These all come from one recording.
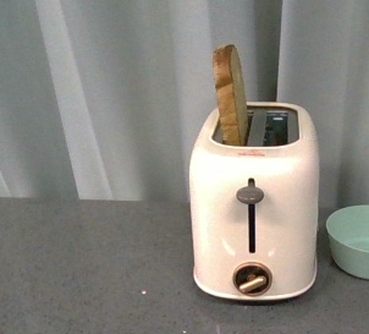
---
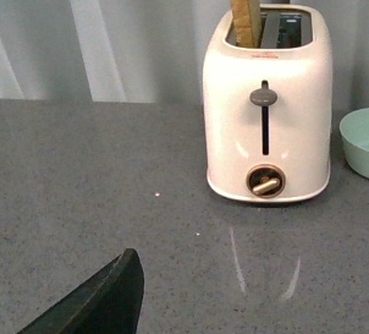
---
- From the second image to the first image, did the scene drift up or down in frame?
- Down
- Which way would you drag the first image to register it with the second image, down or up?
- Up
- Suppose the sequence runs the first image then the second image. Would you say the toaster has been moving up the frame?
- Yes
